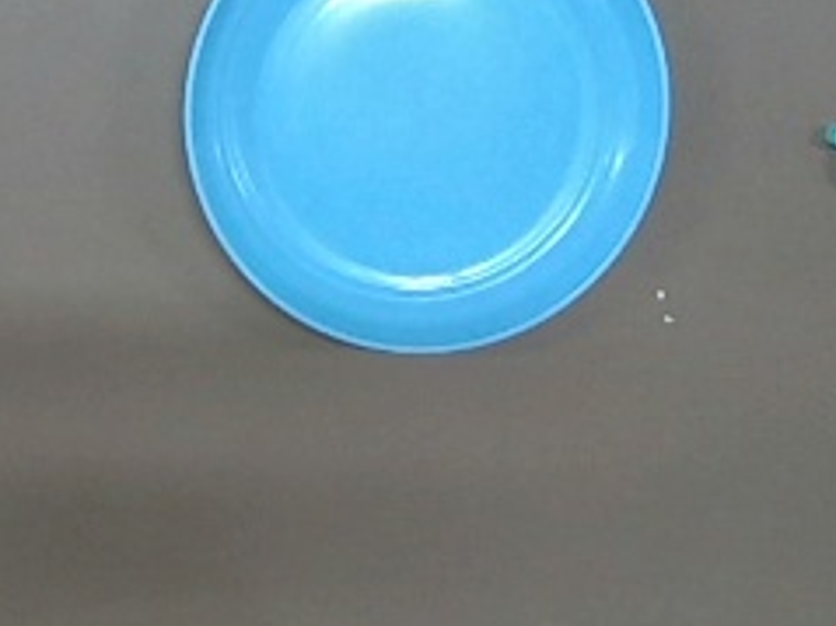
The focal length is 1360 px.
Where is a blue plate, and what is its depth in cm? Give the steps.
Location: (431, 68)
Edge pixels: (187, 110), (666, 110)
Apparent size = 666 − 187 = 479 px
True size ≈ 19.6 cm
Distance from the camera = focal length × true size ÷ apparent size = 1360 × 19.6 ÷ 479 = 55.6 cm
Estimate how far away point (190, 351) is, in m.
0.58
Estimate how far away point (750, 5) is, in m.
0.57
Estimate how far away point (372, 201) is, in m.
0.57
